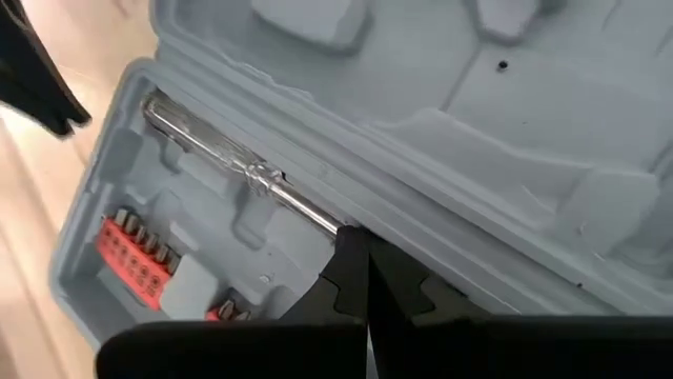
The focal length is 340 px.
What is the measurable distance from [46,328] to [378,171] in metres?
0.215

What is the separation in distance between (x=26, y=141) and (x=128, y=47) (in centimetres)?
9.6

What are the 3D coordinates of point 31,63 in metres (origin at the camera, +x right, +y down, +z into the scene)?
(-0.108, -0.045, 0.120)

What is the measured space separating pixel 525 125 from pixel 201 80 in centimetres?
10.6

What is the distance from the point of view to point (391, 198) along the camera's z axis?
10.0 cm

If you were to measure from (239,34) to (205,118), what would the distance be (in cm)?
3.2

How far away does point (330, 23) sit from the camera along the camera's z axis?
0.108 meters

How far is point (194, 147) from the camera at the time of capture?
4.99 inches

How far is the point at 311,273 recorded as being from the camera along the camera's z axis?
11.6cm

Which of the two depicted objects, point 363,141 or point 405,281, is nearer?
point 405,281

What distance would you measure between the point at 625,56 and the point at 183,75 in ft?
0.439

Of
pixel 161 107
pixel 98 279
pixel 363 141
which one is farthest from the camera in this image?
pixel 98 279

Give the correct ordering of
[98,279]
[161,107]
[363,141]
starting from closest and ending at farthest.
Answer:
[363,141] < [161,107] < [98,279]

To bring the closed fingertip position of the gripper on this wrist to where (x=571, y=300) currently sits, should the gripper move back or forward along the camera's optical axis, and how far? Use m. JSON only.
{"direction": "back", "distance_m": 0.026}

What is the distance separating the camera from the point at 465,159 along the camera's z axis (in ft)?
0.322

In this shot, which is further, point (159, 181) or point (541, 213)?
point (159, 181)

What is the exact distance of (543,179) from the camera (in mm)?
90

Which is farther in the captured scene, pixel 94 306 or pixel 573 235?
pixel 94 306

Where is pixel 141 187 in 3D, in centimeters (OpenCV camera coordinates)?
(-8.1, -0.1, 14.2)

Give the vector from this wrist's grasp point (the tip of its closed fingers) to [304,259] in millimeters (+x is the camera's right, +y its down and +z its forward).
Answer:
(-21, 5, 8)

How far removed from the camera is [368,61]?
11.0 centimetres

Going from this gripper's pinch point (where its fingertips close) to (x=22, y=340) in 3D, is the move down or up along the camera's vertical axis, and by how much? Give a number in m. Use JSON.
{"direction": "down", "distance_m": 0.070}

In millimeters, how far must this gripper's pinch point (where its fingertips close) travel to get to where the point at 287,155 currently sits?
39

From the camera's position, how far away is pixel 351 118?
0.363 feet

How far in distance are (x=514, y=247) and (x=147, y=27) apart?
0.585ft

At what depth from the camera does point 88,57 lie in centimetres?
17.6

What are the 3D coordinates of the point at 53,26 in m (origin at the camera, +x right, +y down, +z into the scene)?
(-0.156, -0.090, 0.187)
